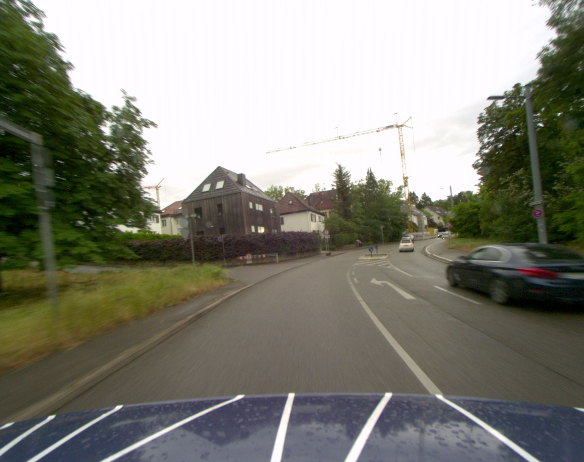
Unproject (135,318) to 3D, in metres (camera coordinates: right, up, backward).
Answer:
(-3.48, -1.95, -6.27)

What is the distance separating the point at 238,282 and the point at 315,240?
2202 cm

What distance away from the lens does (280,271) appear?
1818 cm

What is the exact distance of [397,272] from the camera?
1527 centimetres

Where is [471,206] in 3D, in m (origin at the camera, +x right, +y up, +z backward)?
(22.81, 3.10, -36.74)

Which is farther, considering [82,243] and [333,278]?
[333,278]

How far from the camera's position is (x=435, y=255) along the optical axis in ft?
78.9

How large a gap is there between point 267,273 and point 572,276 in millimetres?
13923

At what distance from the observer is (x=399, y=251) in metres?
33.8

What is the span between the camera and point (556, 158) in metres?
23.8

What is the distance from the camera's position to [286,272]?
17297 millimetres

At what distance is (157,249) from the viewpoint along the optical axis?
2945cm

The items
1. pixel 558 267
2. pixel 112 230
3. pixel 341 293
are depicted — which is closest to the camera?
pixel 558 267

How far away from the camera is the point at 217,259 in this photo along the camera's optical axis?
89.2 ft

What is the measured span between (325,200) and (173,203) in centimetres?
3432

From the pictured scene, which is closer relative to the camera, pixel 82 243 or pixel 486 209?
pixel 82 243

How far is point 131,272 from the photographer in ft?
63.6

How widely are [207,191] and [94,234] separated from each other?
947 inches

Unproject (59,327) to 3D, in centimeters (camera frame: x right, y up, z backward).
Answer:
(-391, -162, -474)

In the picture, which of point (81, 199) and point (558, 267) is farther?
point (81, 199)

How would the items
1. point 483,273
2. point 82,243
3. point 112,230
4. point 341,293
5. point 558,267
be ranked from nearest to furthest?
point 558,267 → point 483,273 → point 341,293 → point 82,243 → point 112,230

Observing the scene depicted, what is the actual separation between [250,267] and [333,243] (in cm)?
2647

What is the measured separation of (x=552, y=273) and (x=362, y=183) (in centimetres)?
7808
